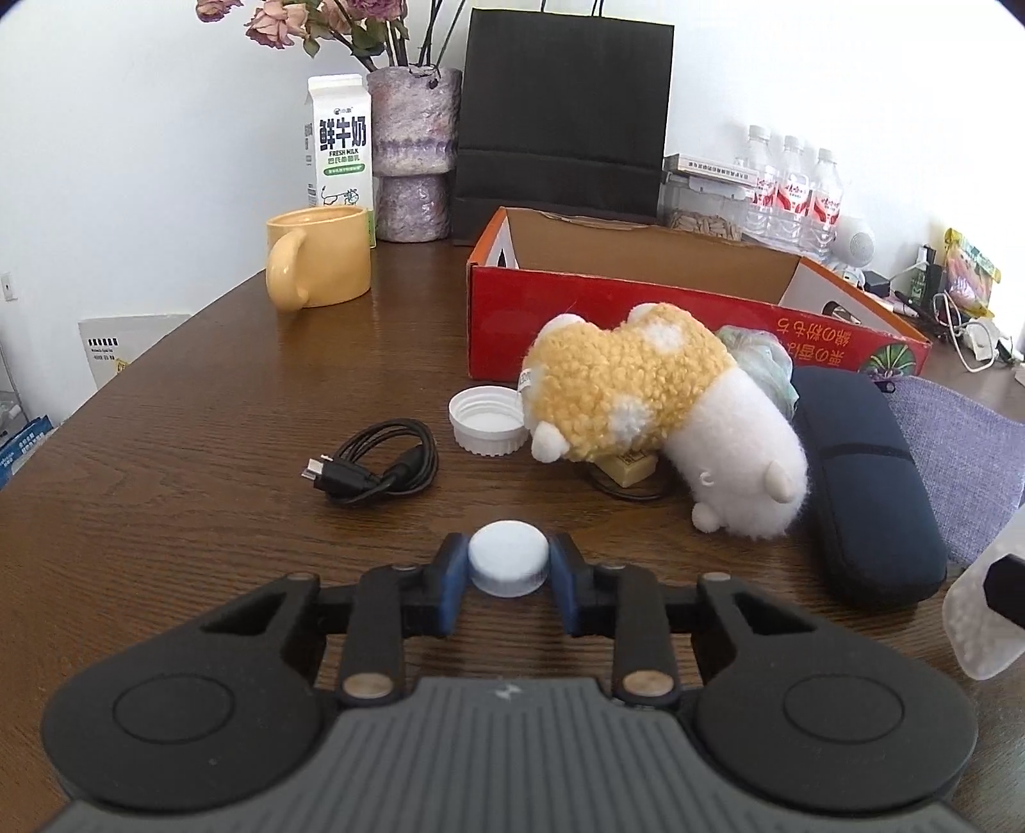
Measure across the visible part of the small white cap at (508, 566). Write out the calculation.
Real size ≈ 2.5 cm
Edges: (508, 519), (508, 597)
Size in the image = 597 - 519 = 78 px
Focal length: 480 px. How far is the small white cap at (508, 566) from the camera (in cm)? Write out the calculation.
Depth = focal length × real size / size in the image = 480 × 2.5 / 78 = 15.4 cm
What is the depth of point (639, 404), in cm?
18.3
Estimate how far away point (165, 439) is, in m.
0.221
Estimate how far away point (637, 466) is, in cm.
20.9
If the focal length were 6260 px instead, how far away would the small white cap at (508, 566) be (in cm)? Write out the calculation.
Depth = focal length × real size / size in the image = 6260 × 2.5 / 78 = 200.6 cm
